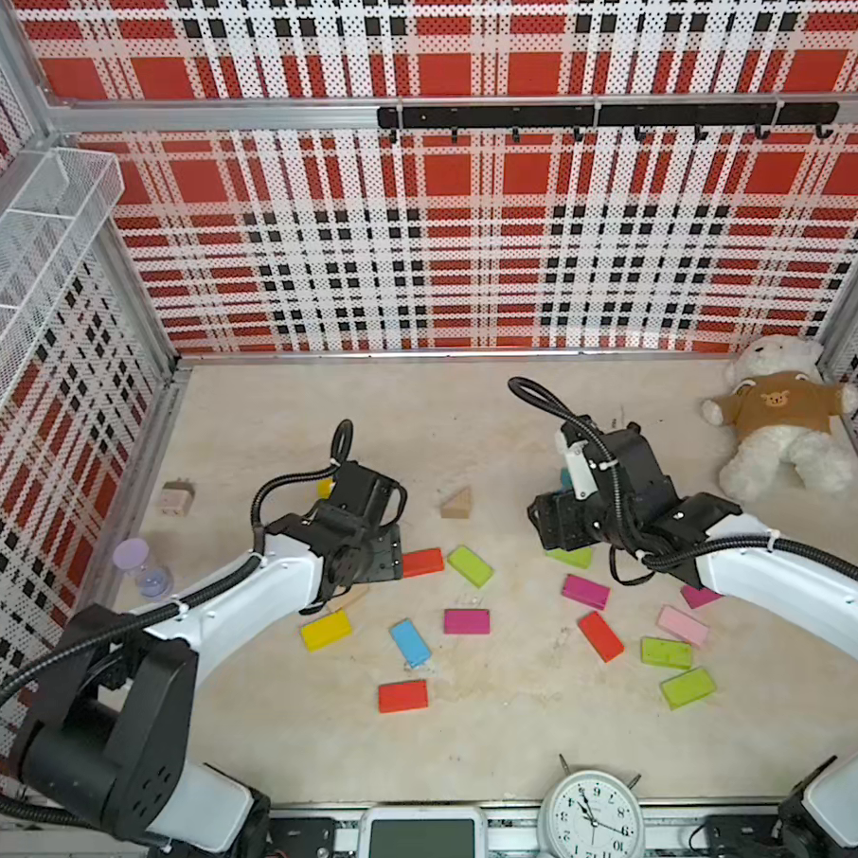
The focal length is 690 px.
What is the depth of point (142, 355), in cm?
121.4
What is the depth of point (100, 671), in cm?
47.5
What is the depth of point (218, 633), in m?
0.494
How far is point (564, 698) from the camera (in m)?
0.858
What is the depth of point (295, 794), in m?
0.801
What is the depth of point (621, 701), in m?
0.859
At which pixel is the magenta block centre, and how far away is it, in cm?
(455, 621), 91.9 cm
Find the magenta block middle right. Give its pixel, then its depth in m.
(573, 586), 0.947 m
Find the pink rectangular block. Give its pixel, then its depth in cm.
(674, 622), 91.6 cm
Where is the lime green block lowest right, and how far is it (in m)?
(688, 686), 0.866 m
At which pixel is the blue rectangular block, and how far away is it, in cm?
(413, 646), 90.3 cm
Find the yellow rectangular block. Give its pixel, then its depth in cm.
(326, 629), 91.4 cm
